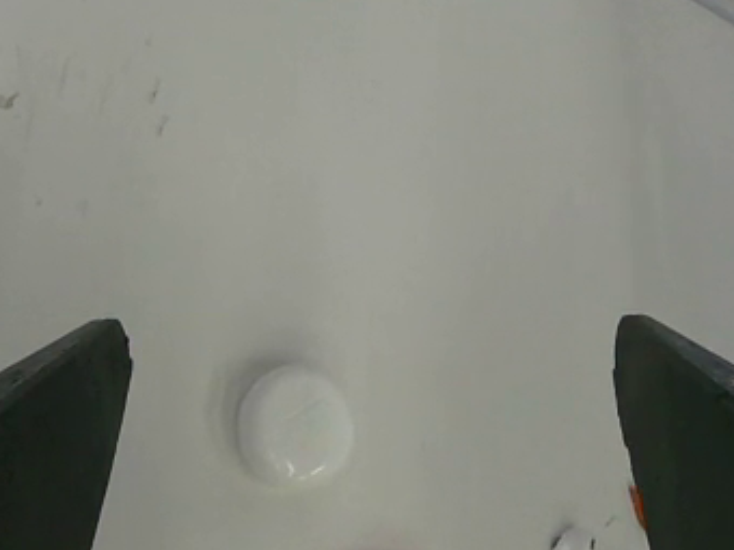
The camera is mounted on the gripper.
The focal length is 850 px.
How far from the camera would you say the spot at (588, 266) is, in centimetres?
Approx. 48.3cm.
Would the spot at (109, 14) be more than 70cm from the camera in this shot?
Nope.
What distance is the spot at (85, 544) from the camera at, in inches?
Approx. 5.1in.
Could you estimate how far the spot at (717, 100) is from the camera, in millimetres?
Approx. 613mm.
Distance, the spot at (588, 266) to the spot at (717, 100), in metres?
Approx. 0.224m.
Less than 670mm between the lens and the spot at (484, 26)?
Yep.
